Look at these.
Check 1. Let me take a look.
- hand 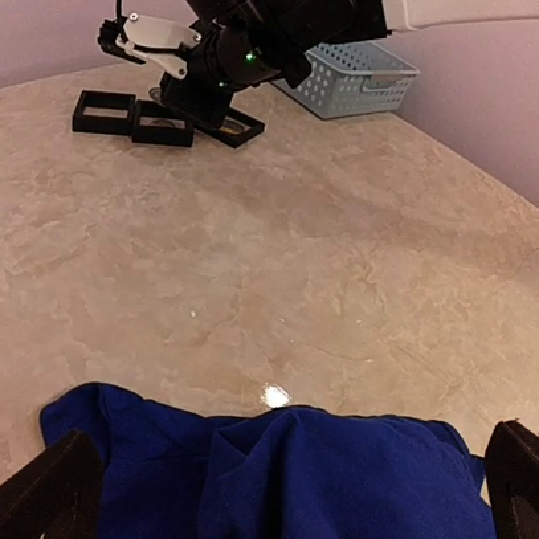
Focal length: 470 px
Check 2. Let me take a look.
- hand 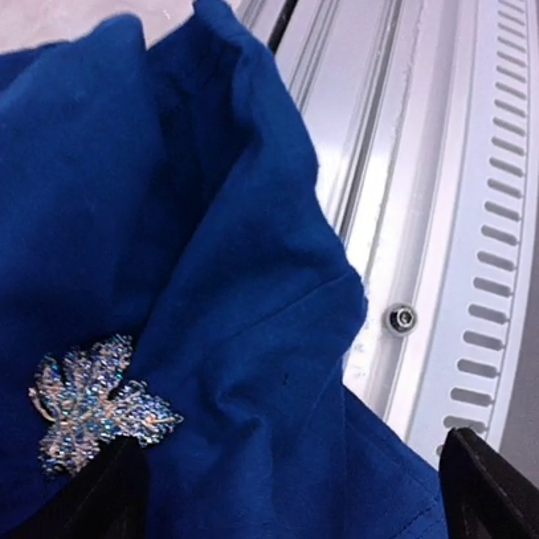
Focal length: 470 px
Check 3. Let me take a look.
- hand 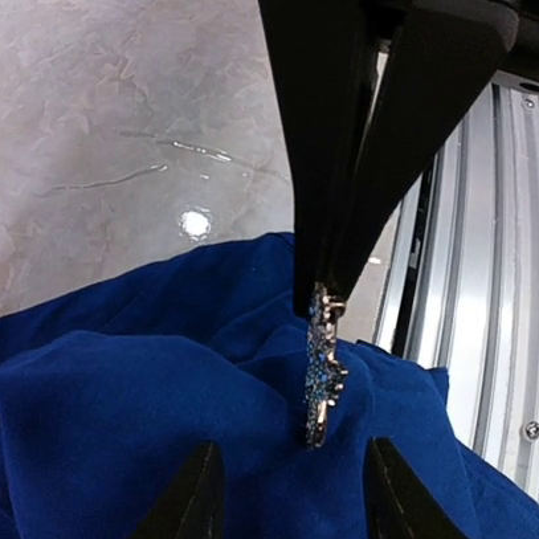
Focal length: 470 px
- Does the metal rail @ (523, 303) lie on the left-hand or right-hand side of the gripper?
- Right.
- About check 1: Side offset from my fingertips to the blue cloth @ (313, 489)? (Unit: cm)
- Right 1.2 centimetres.
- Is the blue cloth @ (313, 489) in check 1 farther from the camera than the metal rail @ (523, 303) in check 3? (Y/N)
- N.
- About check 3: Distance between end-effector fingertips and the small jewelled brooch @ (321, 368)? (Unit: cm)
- 2.2 centimetres.
